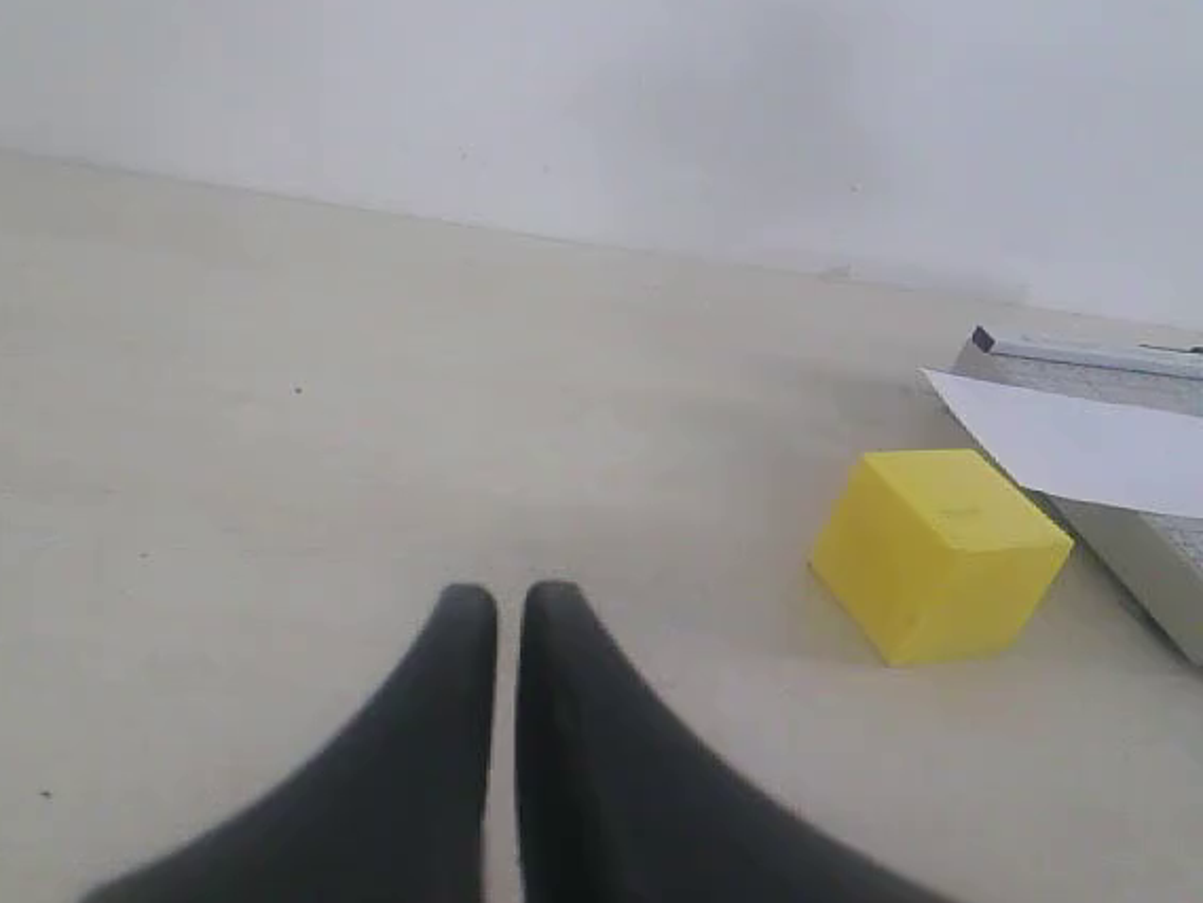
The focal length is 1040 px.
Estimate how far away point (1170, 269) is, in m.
0.784
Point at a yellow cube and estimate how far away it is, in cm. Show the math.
Pixel: (933, 550)
Edge pixels: (850, 478), (1016, 635)
Size in the image = √((1016 - 850)² + (635 - 478)²) = 228 px
True size ≈ 9.1 cm
Distance = focal length × true size / size in the image = 1040 × 9.1 / 228 = 41.5 cm
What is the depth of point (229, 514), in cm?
40.8
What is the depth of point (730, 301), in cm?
68.0
